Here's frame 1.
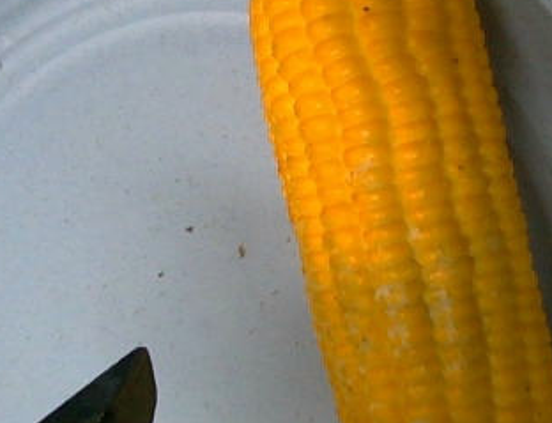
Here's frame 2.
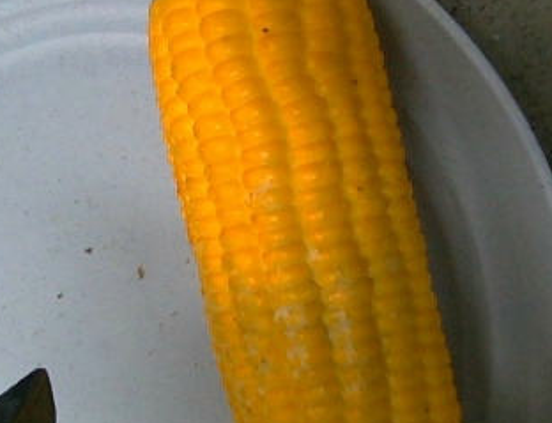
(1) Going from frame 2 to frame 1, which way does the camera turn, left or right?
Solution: left
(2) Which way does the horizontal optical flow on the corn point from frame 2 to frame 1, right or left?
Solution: right
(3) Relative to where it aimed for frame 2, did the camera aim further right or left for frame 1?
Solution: left
